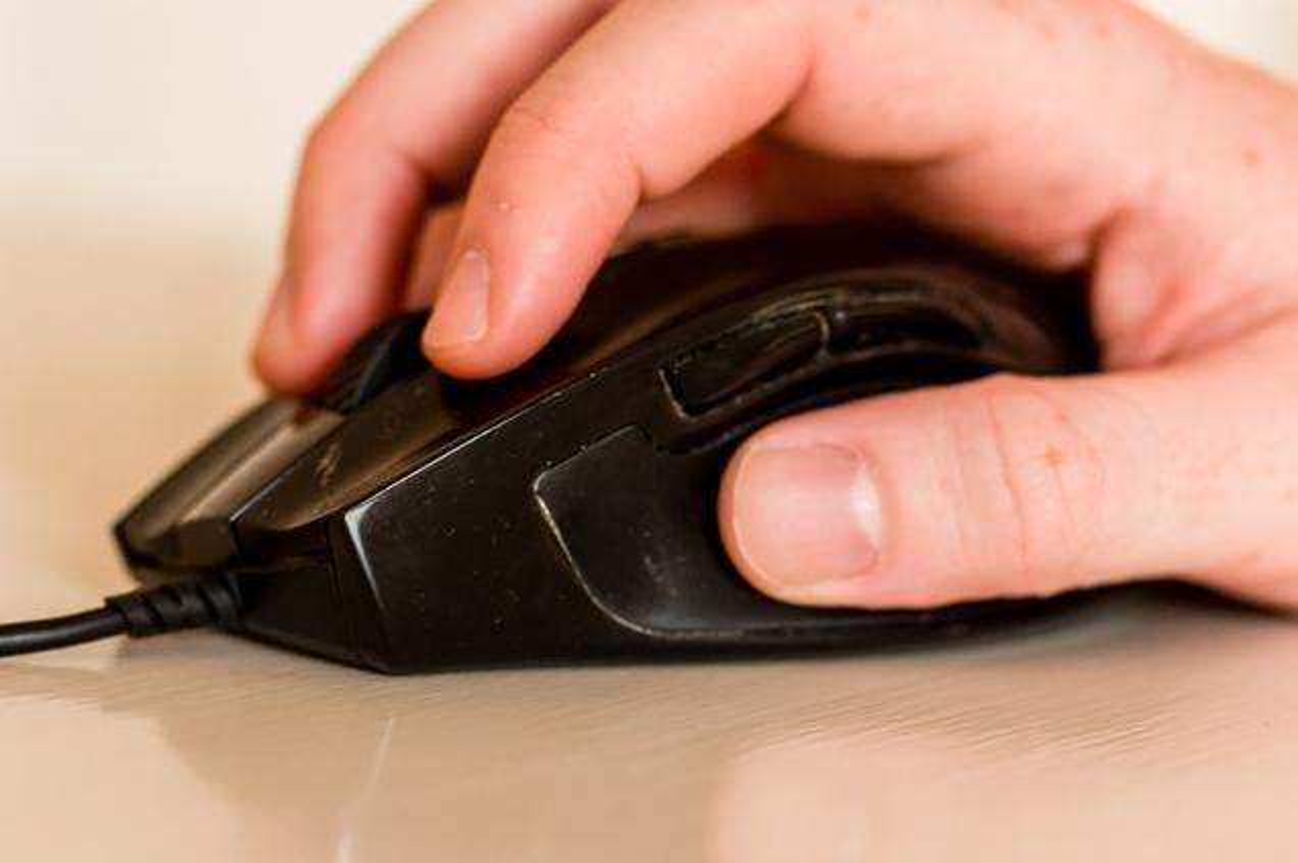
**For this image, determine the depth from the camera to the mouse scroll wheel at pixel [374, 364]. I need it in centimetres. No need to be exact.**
I'd say 34 centimetres.

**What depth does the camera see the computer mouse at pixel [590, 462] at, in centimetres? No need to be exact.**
That's 32 centimetres.

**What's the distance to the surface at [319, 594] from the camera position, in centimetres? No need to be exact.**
Estimated at 31 centimetres.

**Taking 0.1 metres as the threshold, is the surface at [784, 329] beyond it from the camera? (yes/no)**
yes

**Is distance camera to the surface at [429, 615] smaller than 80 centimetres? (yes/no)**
yes

